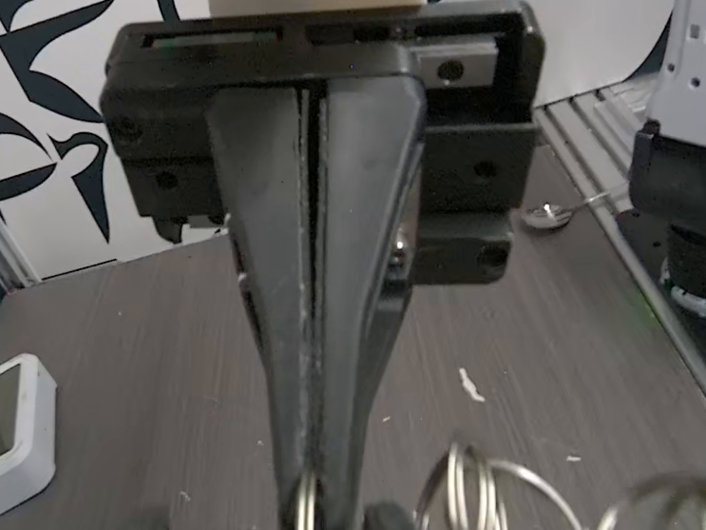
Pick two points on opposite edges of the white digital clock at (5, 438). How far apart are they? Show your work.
Actual span: about 13.7 cm
Edges: (5, 363), (5, 511)
Span in the image = 511 - 363 = 148 px
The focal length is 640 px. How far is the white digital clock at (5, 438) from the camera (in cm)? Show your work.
Depth = focal length * actual span / span in the image = 640 * 13.7 / 148 = 59.2 cm
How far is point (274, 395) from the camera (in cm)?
10.7
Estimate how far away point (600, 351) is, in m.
0.494
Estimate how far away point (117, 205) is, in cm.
87.4
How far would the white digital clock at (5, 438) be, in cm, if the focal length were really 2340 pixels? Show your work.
Depth = focal length * actual span / span in the image = 2340 * 13.7 / 148 = 216.6 cm
